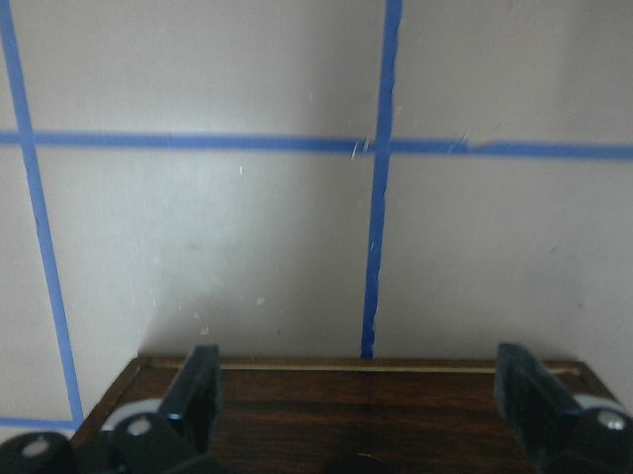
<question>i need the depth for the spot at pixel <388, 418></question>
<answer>0.306 m</answer>
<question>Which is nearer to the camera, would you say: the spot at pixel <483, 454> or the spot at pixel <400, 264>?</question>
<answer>the spot at pixel <483, 454></answer>
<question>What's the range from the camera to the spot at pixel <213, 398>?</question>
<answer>0.137 m</answer>
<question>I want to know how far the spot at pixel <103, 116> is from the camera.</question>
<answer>0.306 m</answer>
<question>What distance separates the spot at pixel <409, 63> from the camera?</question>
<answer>0.287 m</answer>
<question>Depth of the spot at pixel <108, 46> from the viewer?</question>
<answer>0.291 m</answer>
